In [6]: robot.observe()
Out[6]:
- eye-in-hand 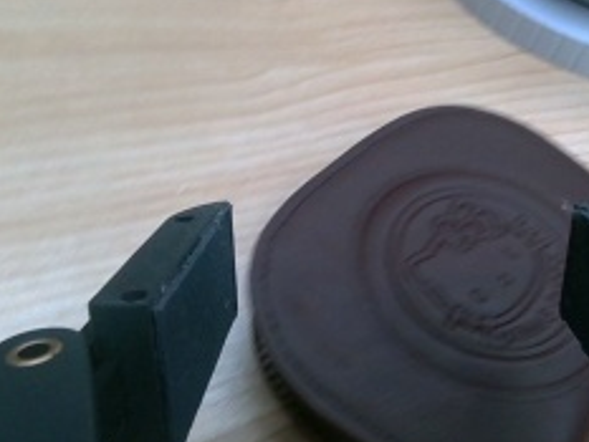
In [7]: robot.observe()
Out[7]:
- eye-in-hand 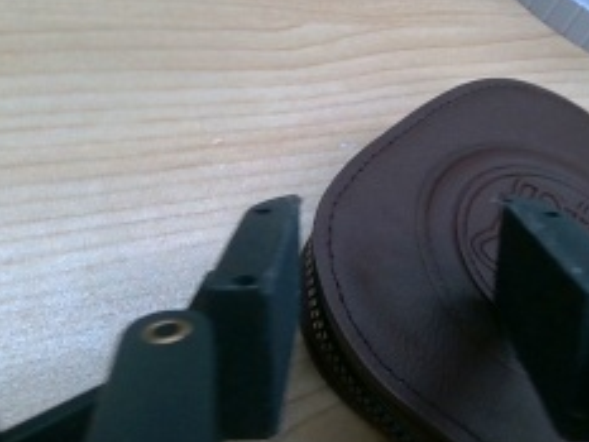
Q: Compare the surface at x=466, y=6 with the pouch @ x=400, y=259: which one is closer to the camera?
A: the pouch @ x=400, y=259
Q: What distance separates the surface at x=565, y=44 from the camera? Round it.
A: 9 in
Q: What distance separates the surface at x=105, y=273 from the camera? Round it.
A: 5 in
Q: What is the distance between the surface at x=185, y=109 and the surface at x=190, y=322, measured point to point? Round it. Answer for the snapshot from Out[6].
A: 5 in
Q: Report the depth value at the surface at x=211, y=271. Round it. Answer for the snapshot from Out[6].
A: 4 in
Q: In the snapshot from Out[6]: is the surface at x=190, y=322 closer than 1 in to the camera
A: no
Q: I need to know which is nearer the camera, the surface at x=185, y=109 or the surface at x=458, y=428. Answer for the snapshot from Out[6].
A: the surface at x=458, y=428
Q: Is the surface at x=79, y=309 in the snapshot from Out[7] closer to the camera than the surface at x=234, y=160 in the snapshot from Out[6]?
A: yes
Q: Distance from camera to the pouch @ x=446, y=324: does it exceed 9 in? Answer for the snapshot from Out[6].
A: no
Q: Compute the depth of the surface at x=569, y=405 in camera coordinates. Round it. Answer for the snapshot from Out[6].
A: 4 in
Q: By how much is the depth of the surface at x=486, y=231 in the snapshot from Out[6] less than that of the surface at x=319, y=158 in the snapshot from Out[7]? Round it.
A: 1 in
